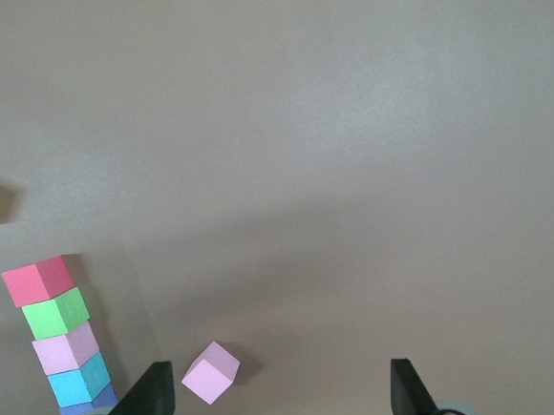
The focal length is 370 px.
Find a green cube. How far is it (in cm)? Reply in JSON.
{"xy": [53, 317], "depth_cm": 57.9}
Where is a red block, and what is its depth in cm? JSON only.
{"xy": [32, 283], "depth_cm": 56.8}
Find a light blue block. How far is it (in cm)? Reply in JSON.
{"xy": [74, 386], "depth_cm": 59.9}
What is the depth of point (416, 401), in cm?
11.7
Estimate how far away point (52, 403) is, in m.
0.693
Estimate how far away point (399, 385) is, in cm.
13.7
